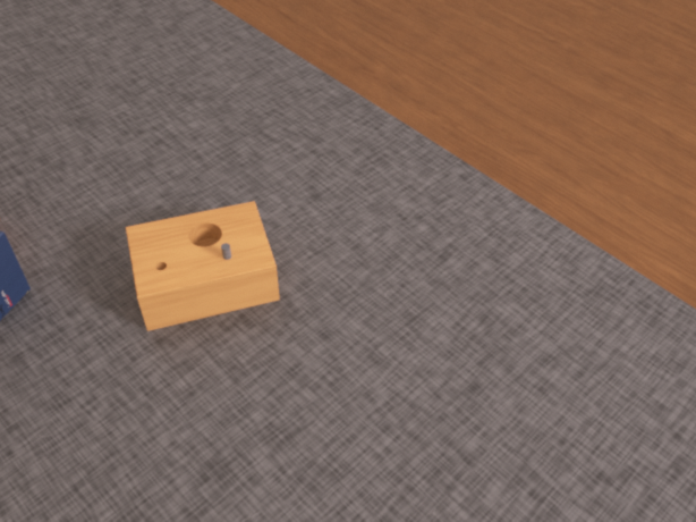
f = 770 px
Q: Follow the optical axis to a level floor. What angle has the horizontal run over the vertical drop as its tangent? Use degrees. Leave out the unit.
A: 42
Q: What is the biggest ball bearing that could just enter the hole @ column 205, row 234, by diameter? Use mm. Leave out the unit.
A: 21
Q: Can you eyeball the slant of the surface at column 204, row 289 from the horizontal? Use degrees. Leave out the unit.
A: 90
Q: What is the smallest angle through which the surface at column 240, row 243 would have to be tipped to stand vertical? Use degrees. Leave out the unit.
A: 90
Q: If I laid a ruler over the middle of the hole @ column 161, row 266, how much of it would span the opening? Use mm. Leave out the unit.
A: 7
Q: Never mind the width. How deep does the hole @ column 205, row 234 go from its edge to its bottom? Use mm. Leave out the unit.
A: 14
